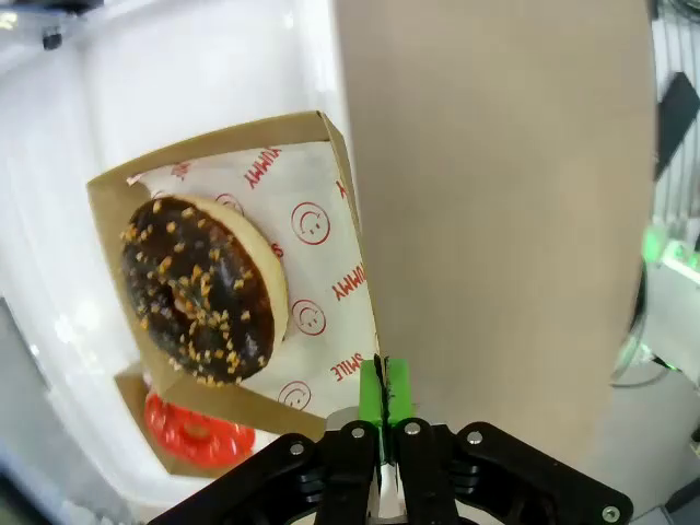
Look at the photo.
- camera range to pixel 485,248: 270 mm.
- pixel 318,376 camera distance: 181 mm.
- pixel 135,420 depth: 280 mm.
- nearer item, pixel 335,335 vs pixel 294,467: Pixel 294,467.
